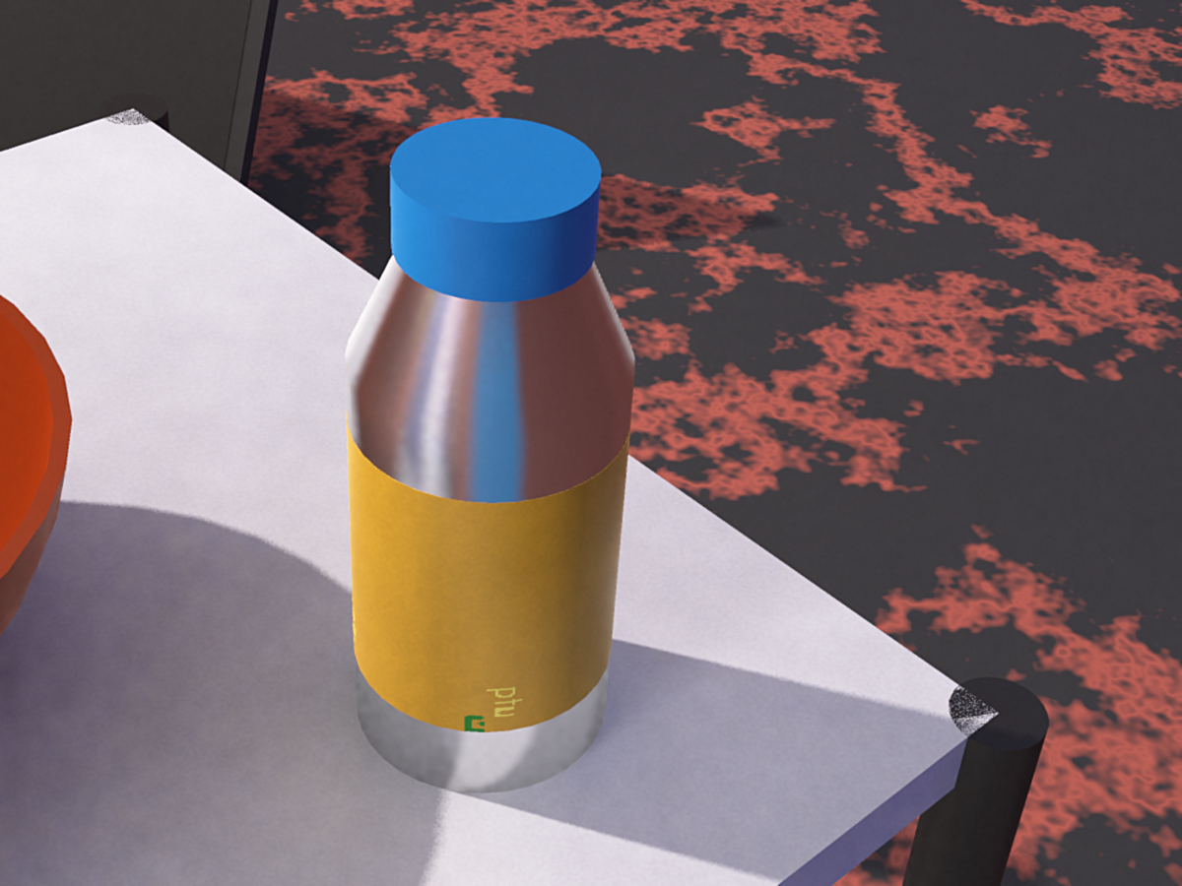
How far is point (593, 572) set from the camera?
289 millimetres

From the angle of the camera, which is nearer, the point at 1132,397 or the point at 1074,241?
the point at 1132,397

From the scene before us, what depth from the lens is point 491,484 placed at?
267mm

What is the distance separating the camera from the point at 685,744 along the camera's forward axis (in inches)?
12.59

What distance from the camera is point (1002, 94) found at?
3.478ft

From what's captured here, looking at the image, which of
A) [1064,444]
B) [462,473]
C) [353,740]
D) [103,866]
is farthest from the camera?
[1064,444]

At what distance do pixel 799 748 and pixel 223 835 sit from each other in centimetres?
10.0

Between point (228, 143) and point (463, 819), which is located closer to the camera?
point (463, 819)

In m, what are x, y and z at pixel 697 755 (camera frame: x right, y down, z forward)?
(0.019, 0.054, 0.318)

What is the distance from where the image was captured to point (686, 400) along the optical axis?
806 mm

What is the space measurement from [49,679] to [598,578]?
10.4cm

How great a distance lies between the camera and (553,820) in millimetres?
305

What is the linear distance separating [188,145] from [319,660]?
55.1 cm

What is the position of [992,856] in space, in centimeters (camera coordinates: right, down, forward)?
(7.5, 7.8, 34.2)

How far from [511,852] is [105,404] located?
5.78 inches

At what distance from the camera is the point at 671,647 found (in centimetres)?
33.9

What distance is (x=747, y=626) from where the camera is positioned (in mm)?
344
